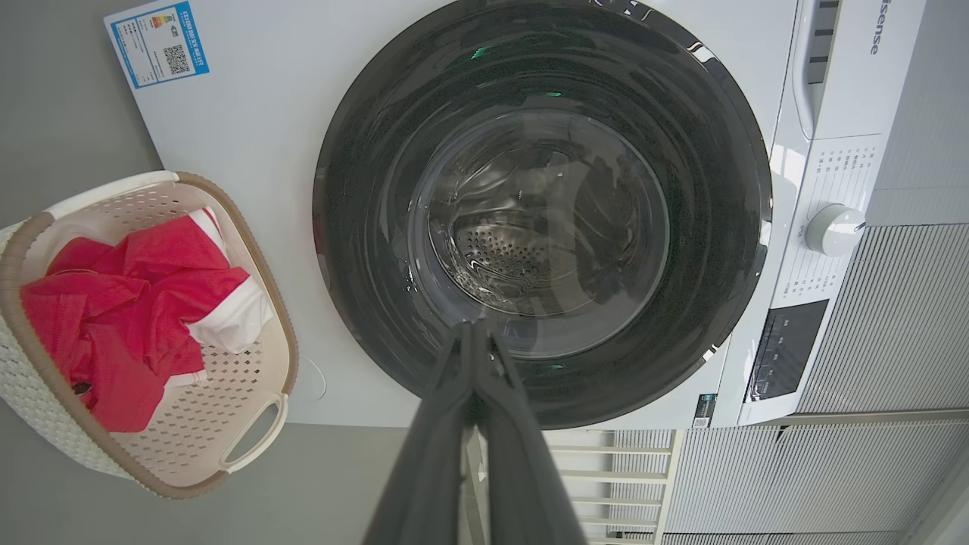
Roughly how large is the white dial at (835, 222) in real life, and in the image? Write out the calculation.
Actual size ≈ 4.9 cm
Edges: (821, 252), (845, 205)
Apparent size = √((845 - 821)² + (252 - 205)²) = 53 px
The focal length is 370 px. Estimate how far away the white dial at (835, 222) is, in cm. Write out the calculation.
Distance from the camera = focal length × actual size / apparent size = 370 × 4.9 / 53 = 34.2 cm
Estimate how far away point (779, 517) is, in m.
1.529
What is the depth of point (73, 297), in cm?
25.3
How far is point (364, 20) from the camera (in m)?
0.304
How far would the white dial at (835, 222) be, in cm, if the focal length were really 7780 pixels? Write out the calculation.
Distance from the camera = focal length × actual size / apparent size = 7780 × 4.9 / 53 = 719.3 cm
